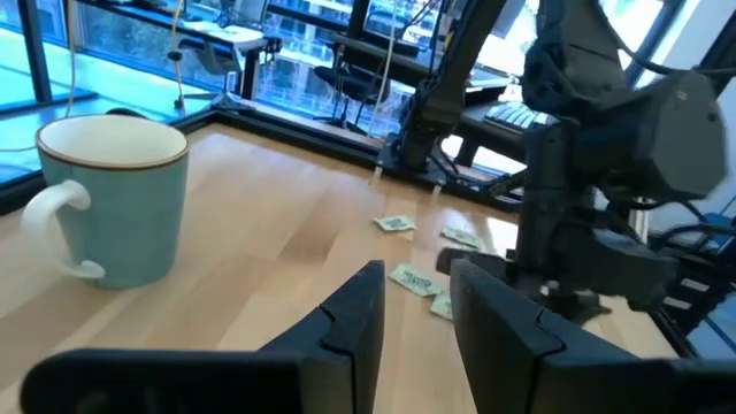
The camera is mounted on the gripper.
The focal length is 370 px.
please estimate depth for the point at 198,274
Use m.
0.342 m
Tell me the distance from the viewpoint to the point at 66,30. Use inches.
119.3 in
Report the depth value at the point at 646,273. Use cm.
24.1 cm
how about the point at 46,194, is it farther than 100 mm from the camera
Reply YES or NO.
YES
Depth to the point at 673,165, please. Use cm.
21.7 cm
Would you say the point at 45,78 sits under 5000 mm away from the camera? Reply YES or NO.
YES
